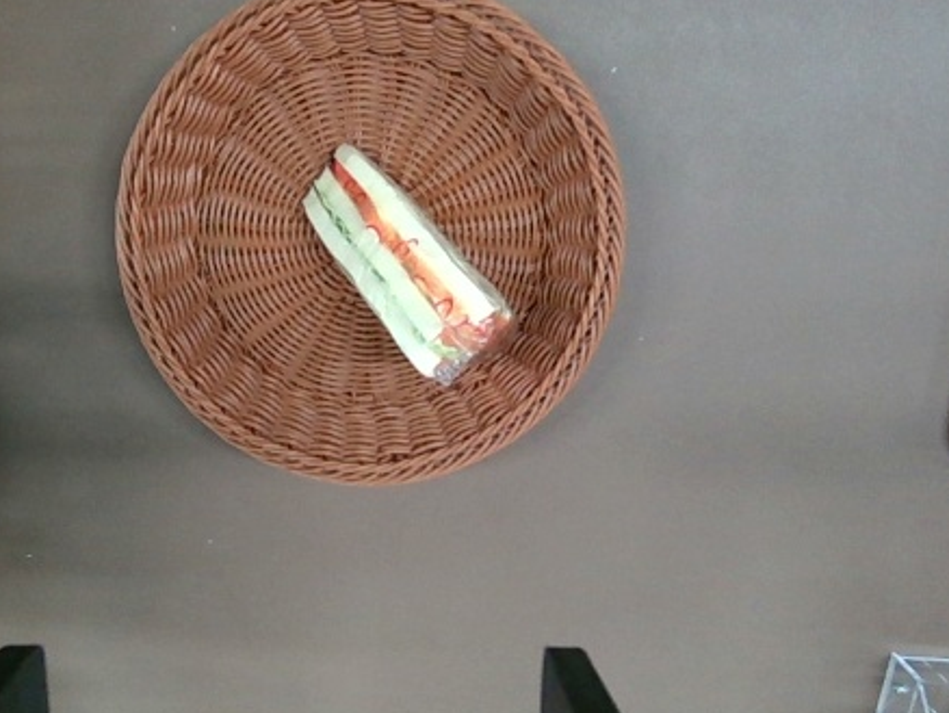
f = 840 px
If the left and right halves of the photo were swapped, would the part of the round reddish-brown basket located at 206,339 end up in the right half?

yes

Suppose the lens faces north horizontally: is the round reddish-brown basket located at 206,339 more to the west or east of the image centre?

west

